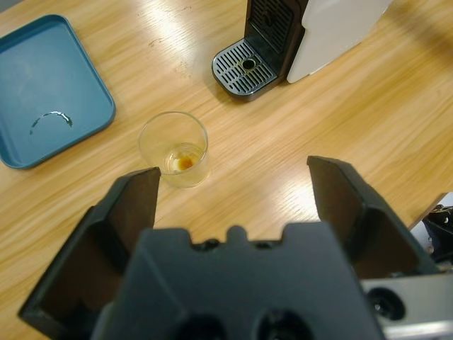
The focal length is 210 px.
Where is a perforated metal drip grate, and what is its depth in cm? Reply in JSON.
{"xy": [239, 67], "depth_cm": 30.9}
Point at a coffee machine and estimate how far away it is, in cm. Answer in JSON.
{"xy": [293, 37], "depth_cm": 24.3}
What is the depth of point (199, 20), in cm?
35.5
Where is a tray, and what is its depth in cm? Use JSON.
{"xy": [57, 102], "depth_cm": 30.7}
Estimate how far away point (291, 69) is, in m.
0.298
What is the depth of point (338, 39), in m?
0.293
